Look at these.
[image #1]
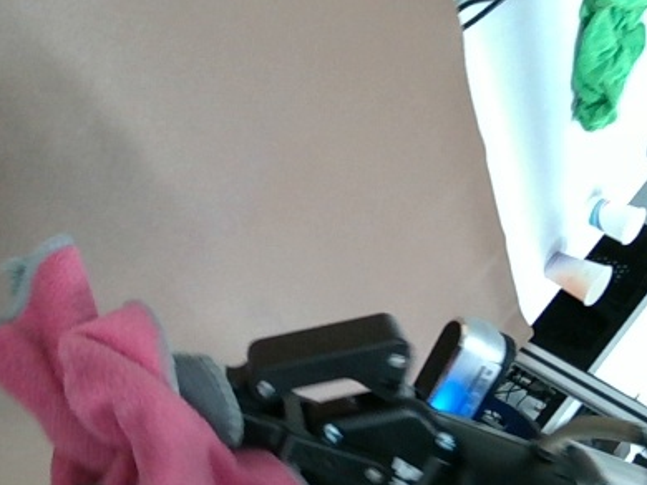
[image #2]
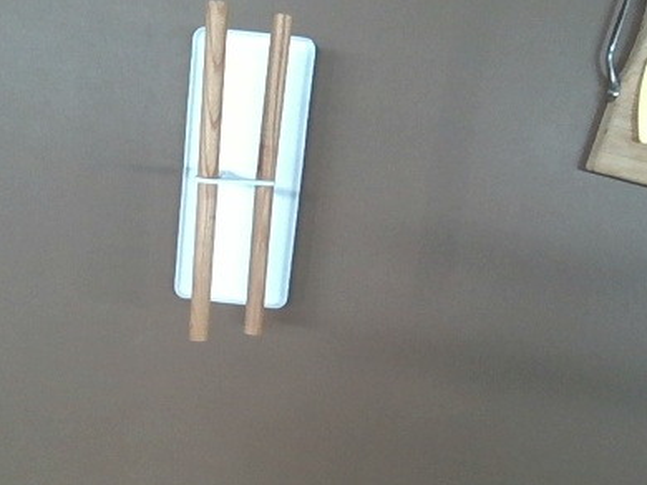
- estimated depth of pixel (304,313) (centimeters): 61
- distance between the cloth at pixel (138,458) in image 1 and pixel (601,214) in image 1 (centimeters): 111
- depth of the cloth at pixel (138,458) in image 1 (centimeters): 18
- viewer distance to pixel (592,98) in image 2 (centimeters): 59
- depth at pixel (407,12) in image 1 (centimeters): 63
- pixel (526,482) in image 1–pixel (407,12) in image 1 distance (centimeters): 50
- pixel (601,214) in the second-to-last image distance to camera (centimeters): 115
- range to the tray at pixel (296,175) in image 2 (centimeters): 59
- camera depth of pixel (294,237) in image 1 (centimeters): 64
